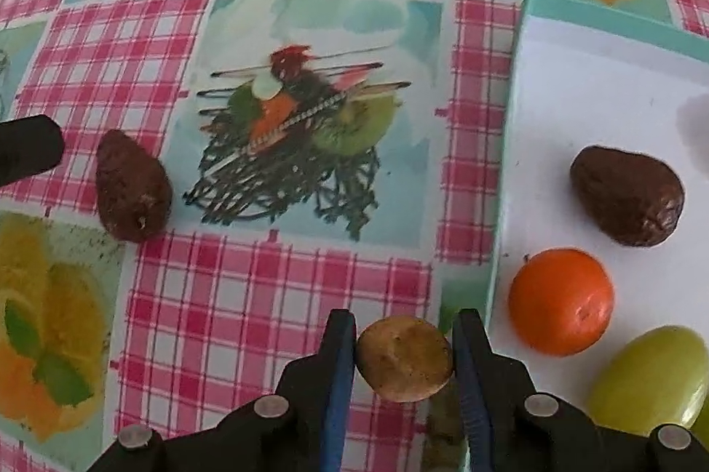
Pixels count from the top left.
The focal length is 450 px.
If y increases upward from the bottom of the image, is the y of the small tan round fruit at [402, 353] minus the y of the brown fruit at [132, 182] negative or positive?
Negative
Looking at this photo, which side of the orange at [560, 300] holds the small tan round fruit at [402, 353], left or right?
Left
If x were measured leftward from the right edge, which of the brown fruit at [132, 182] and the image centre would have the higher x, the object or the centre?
The object
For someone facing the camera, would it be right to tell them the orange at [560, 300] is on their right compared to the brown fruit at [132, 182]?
No
